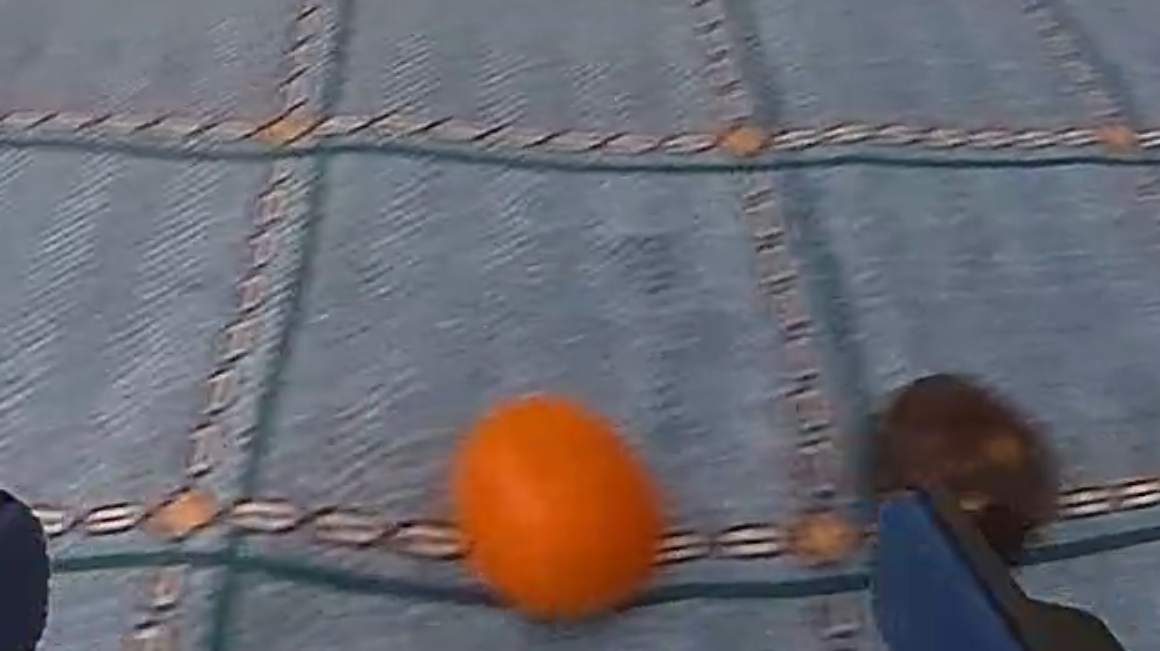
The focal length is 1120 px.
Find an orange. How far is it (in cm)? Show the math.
Position in the image: (555, 500)
Opposite edges: (462, 535), (649, 476)
Span in pixels = sqrt((649 - 462)**2 + (535 - 476)**2) = 196 px
Real span ~ 3.5 cm
Depth = focal length * real span / span in pixels = 1120 * 3.5 / 196 = 20.0 cm
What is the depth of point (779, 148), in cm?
30.5
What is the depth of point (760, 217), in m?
0.283
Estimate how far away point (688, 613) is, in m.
0.195
